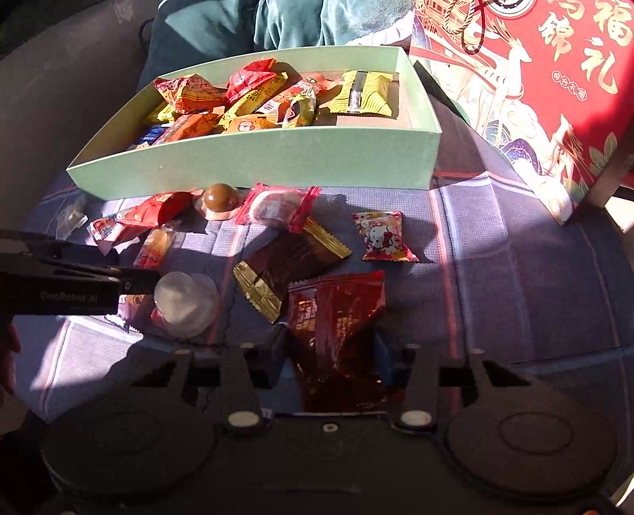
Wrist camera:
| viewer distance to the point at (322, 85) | 340mm. |
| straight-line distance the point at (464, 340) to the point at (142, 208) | 258mm. |
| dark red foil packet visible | Yes. |
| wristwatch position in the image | No wristwatch in this image. |
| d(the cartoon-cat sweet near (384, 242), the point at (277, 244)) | 72mm. |
